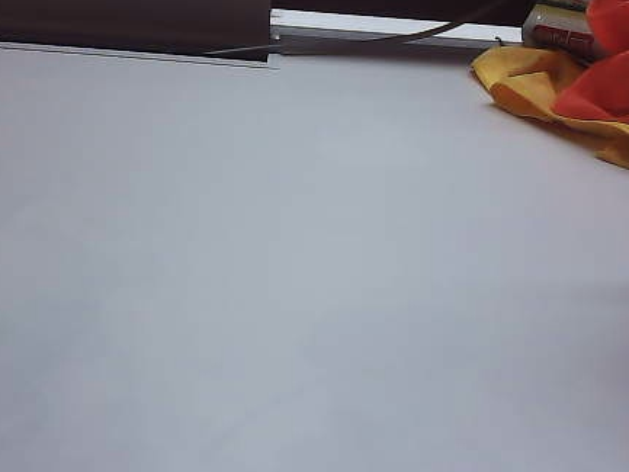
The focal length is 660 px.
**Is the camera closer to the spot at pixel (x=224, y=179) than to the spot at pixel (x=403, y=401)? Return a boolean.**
False

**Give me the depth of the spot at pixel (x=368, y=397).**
Roughly 29.1 centimeters

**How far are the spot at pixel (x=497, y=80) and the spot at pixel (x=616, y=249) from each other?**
Roughly 25.2 centimeters

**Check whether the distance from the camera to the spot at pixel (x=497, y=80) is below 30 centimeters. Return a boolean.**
False

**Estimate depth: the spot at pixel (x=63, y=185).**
Roughly 43.1 centimeters

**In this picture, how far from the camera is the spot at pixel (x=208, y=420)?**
Roughly 27.4 centimeters

